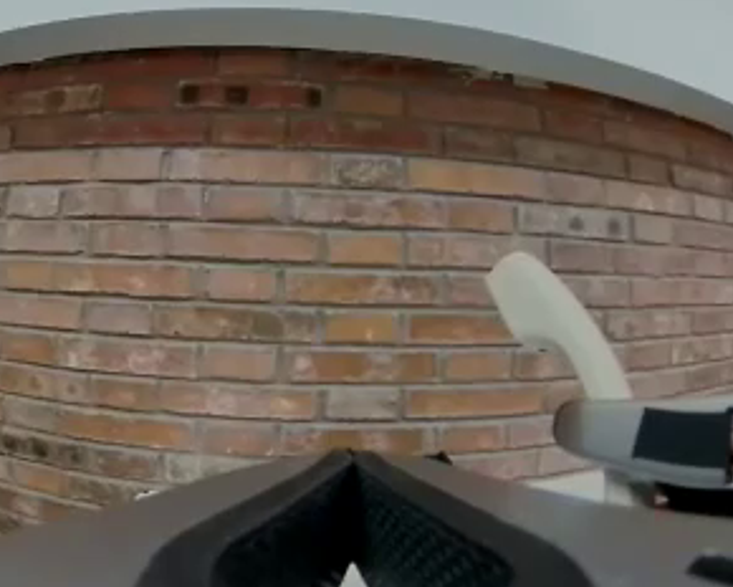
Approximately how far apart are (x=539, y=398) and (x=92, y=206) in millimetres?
774

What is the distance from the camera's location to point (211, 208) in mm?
517

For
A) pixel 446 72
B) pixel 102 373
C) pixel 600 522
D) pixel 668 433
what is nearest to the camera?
pixel 600 522

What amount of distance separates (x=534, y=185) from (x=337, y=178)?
321 mm

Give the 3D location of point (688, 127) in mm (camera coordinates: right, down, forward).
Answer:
(682, -333, 624)

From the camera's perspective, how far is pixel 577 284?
0.600 metres

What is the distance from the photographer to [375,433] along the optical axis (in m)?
0.564

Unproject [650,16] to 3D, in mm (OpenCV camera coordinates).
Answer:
(463, -432, 441)

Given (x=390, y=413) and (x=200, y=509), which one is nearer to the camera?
(x=200, y=509)

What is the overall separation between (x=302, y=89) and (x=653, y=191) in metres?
0.662

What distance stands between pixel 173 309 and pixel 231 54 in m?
0.404

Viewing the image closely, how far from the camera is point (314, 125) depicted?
1.740 ft

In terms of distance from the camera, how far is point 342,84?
532mm

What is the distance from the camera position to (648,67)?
447 mm

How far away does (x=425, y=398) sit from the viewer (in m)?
0.572

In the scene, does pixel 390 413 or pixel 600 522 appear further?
pixel 390 413

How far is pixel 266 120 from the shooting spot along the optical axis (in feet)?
1.707

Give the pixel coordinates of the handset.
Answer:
(552, 325)
